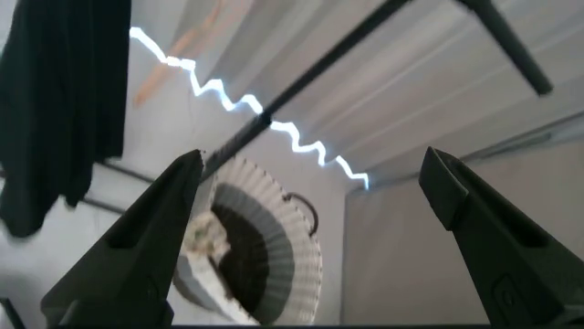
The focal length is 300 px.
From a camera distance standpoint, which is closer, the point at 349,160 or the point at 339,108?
the point at 339,108

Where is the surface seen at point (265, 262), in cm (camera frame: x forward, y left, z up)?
(108.8, 9.0, -35.6)

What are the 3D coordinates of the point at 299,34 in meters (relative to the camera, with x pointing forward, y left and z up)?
(1.052, -0.033, 0.468)

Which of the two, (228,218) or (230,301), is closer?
(230,301)

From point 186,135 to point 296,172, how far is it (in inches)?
22.05

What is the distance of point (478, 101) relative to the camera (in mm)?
1108

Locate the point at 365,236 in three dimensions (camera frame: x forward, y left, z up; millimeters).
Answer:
(1493, -378, -355)

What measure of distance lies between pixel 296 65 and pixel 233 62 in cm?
26.1

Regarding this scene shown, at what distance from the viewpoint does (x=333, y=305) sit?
55.75 inches

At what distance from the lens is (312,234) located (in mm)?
893

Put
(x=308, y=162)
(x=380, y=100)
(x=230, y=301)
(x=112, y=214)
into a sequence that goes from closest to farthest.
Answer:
(x=230, y=301)
(x=112, y=214)
(x=380, y=100)
(x=308, y=162)

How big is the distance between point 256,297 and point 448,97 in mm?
1030

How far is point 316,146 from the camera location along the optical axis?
62.35 inches

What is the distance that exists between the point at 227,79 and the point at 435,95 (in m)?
0.858

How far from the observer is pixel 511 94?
1.052 metres

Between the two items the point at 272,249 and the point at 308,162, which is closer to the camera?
the point at 272,249

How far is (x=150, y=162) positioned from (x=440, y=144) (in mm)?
1229

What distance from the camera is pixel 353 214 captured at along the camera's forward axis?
1.609 metres

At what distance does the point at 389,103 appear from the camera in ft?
3.987

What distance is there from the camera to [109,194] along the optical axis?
101.1 cm

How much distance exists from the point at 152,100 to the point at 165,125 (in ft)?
0.385

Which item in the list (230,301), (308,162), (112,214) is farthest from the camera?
(308,162)

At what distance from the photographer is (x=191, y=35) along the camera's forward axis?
1.159 m
